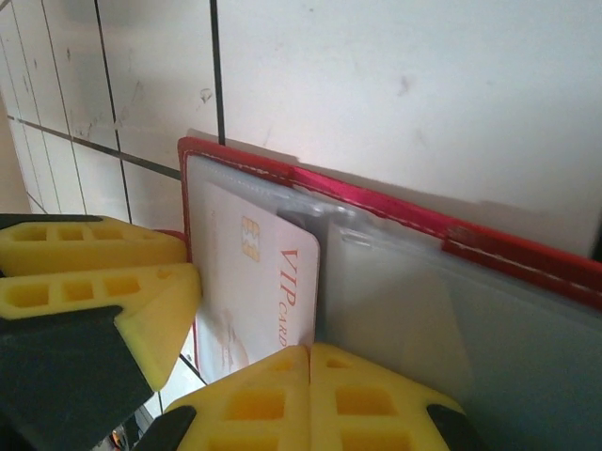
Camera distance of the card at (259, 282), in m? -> 0.109
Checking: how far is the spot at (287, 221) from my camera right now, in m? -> 0.094
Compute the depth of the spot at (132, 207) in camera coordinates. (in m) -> 0.196
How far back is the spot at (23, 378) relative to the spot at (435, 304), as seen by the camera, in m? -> 0.022
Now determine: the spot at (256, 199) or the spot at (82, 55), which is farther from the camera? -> spot at (82, 55)
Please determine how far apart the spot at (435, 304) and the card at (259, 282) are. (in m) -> 0.055
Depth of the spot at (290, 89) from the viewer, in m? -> 0.089
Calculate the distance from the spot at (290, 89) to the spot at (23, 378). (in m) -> 0.097
